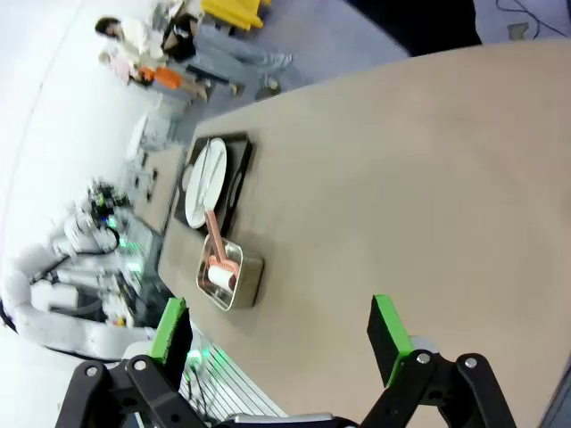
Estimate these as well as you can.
In this photo, of the spot at pixel (347, 375) and the spot at pixel (512, 245), the more distant one is the spot at pixel (347, 375).
The spot at pixel (78, 321) has a depth from the camera of 83.1 cm.
The actual distance between the spot at pixel (28, 183) and the spot at pixel (422, 394) is close to 488.6 cm.
Between the spot at pixel (422, 394) and the spot at pixel (92, 72), the one lying at greater depth is the spot at pixel (92, 72).
Ranking the spot at pixel (116, 178) and the spot at pixel (28, 183) by depth, the farther comes out as the spot at pixel (116, 178).
Measured point to point, the spot at pixel (116, 178) and the spot at pixel (92, 72) are 165.7 cm apart.
